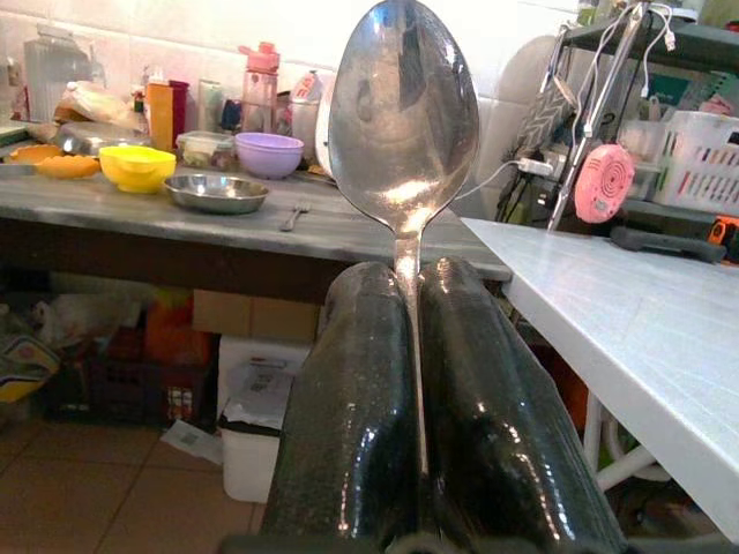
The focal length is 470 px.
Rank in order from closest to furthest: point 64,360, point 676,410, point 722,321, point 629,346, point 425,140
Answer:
point 425,140, point 676,410, point 629,346, point 722,321, point 64,360

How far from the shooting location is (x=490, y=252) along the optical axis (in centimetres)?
69.2

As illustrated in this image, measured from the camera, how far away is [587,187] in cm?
85.5

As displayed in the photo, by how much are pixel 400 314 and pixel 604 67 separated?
100.2cm

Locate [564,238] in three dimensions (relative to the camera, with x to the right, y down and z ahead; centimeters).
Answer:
(37.5, -5.5, 88.8)

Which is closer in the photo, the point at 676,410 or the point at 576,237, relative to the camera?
the point at 676,410

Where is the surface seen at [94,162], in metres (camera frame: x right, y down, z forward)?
(-0.430, -0.165, 0.729)

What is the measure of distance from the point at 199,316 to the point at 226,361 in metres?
0.128

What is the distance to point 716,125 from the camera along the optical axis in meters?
0.889

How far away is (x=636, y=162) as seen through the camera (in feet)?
3.122

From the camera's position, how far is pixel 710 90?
38.39 inches

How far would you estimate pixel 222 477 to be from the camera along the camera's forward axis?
109.8cm

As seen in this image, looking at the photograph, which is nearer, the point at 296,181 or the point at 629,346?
the point at 629,346

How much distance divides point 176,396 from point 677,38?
4.411 ft

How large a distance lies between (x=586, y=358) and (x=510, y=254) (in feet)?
0.926

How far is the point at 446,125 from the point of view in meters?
0.111

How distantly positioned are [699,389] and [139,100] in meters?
1.056

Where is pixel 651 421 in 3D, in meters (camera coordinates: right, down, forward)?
(0.216, 0.118, 0.350)

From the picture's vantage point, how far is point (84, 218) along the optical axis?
0.568 m

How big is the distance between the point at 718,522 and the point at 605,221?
2.311ft

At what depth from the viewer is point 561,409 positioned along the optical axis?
62 mm

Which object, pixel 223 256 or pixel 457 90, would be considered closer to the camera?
pixel 457 90

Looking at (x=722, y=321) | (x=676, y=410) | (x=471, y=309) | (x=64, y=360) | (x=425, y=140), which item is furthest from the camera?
(x=64, y=360)
